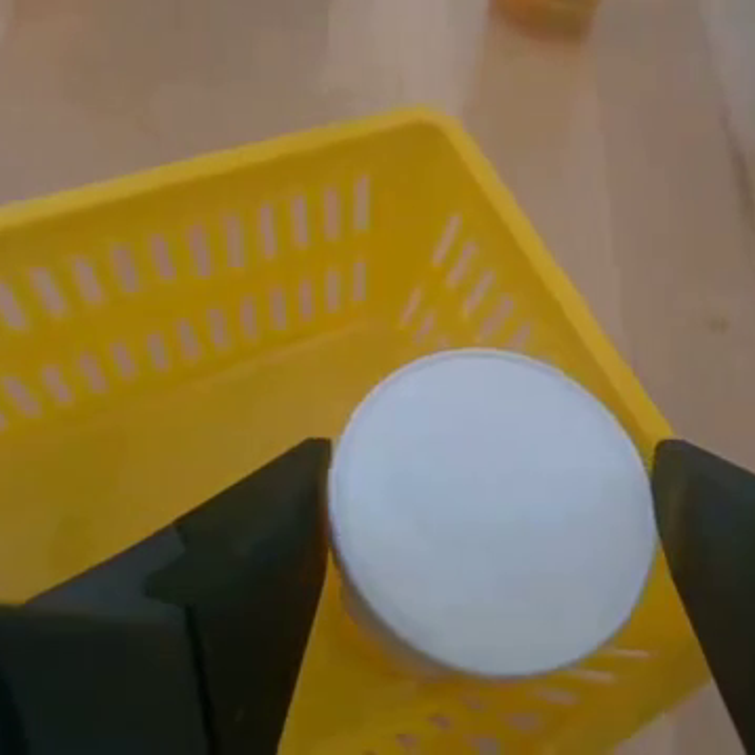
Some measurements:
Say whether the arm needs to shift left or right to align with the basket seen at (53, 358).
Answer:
Left
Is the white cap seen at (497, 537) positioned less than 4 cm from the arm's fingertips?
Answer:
Yes
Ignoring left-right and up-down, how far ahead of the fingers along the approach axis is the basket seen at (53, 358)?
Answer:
3.1 cm
